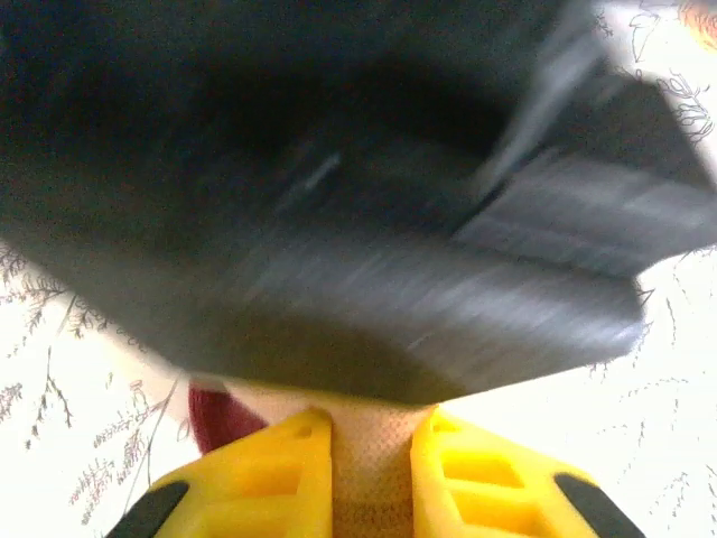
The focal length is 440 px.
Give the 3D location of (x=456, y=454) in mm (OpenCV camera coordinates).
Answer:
(16, 31, 72)

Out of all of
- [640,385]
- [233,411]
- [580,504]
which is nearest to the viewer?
[580,504]

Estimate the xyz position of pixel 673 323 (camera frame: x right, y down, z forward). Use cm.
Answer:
(10.4, 1.8, 14.5)

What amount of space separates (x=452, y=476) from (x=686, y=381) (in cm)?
11.2

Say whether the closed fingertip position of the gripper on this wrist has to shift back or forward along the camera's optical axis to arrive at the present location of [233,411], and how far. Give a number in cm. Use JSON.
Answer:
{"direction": "forward", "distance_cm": 2.5}

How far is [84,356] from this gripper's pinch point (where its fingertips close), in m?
0.094

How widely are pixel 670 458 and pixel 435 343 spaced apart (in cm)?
13.3

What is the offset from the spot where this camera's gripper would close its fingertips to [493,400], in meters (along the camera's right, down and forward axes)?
(0.039, 0.006, 0.041)

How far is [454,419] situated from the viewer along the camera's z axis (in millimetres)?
81

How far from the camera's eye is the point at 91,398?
0.420ft

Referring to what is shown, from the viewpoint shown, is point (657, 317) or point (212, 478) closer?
point (212, 478)

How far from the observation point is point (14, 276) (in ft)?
0.445

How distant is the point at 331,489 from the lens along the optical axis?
6.7cm

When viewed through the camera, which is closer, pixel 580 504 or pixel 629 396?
pixel 580 504

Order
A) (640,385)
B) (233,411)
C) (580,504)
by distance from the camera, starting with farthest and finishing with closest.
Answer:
(640,385) → (233,411) → (580,504)

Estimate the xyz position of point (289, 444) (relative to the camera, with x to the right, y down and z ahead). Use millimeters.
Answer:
(-13, 30, 75)

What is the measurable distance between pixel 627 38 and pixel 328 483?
0.655ft

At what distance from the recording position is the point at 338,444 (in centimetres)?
7.6

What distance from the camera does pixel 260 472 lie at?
0.228ft

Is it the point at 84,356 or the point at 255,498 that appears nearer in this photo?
the point at 255,498

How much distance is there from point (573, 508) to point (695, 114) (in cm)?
17.5

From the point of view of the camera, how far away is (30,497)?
12.1cm

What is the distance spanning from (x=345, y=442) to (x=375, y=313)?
0.127 ft

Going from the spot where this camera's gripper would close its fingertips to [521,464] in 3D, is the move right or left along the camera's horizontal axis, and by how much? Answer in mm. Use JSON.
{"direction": "right", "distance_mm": 22}

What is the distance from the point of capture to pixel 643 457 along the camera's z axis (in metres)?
0.133

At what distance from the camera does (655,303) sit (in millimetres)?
146
